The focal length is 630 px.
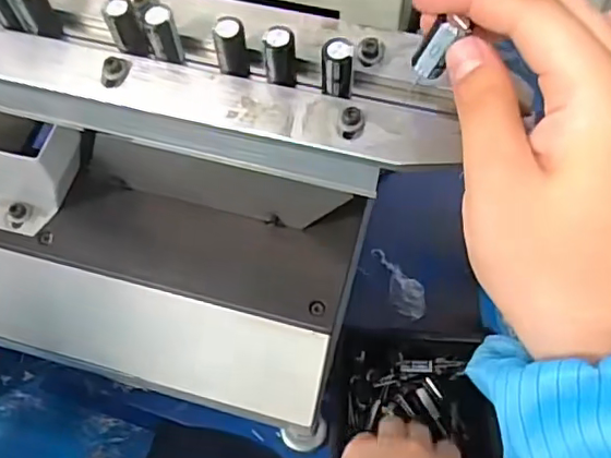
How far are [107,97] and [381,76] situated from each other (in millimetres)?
115

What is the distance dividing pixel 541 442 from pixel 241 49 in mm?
183

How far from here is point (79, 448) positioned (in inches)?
35.10

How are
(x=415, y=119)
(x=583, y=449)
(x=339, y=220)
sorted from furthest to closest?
(x=339, y=220), (x=415, y=119), (x=583, y=449)

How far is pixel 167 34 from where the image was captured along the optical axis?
251 millimetres

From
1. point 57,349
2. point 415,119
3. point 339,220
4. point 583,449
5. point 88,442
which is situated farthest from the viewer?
point 88,442

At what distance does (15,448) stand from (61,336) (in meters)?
0.640

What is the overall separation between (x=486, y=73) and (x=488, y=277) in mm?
67

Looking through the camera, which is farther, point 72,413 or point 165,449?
point 72,413

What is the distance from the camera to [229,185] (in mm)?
359

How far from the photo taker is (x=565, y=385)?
17.8cm

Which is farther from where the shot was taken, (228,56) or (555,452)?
(228,56)

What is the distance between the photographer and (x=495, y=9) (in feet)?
0.643

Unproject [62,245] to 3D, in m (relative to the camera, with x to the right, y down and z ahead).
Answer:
(-0.144, 0.010, 0.367)

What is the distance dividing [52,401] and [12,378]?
3.07 inches

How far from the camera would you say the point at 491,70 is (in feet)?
0.675

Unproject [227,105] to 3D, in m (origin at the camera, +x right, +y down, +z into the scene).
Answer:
(-0.032, -0.050, 0.254)

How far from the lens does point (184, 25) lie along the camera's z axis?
0.911 feet

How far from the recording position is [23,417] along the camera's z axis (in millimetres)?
933

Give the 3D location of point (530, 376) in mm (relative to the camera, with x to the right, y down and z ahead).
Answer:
(66, 43, 184)

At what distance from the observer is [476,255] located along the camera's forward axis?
207 millimetres

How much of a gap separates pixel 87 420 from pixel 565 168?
0.865 meters

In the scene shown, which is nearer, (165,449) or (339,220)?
(339,220)
